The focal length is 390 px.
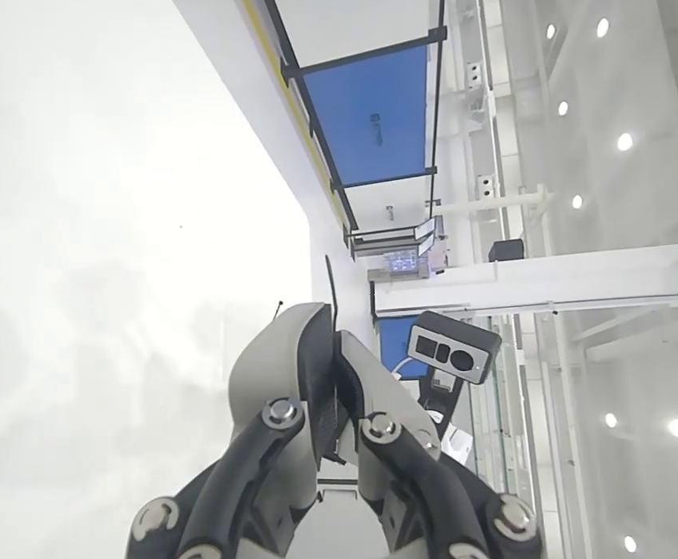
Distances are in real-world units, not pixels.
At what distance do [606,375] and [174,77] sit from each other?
5.135m

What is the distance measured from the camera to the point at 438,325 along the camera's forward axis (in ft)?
0.896

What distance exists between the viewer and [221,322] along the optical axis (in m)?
0.401

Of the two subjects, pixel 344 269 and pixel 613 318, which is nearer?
pixel 344 269

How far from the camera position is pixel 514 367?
4806 mm

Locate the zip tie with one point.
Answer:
(330,283)

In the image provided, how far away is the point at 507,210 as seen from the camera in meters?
4.899

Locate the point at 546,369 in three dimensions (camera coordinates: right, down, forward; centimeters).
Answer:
(273.4, 119.1, 462.9)

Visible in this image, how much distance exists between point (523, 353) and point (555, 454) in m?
1.332

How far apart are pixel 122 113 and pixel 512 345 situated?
531.9 centimetres

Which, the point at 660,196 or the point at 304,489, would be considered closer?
the point at 304,489

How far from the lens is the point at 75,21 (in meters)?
0.271

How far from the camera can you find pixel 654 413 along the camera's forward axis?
343.4 cm

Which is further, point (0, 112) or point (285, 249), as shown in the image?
point (285, 249)

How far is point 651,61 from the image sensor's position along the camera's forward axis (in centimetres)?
365.9

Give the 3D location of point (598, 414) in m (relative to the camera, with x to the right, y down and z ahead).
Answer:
(3.074, 1.603, 4.084)

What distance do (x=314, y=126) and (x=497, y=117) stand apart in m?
3.416

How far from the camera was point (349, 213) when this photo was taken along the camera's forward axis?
373.5 centimetres
